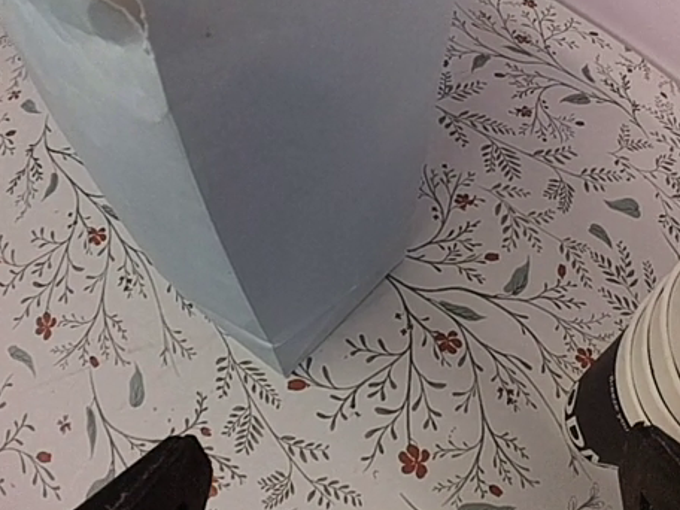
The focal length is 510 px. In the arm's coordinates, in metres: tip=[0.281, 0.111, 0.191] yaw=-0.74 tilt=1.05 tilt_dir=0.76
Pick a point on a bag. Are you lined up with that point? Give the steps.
Bag: pixel (225, 20)
Where the gripper would land, going straight down: (374, 496)
Gap right in the image ≈ -0.041 m
Gap up in the image ≈ 0.074 m
Image right, in the arm's axes = (cos(yaw), sin(yaw)) = (cos(-0.74), sin(-0.74)) = (0.738, -0.674)
Image up, in the arm's axes = (-sin(yaw), cos(yaw)) = (0.674, 0.738)
Move = gap right × image right + gap up × image up = -0.041 × (0.738, -0.674) + 0.074 × (0.674, 0.738) = (0.020, 0.082) m
Goal = tip + move = (0.281, 0.111) + (0.020, 0.082) = (0.301, 0.193) m
Distance to move = √(0.020² + 0.082²) = 0.084 m
Lined up (within 0.02 m)? 0.084 ≥ 0.02, so no
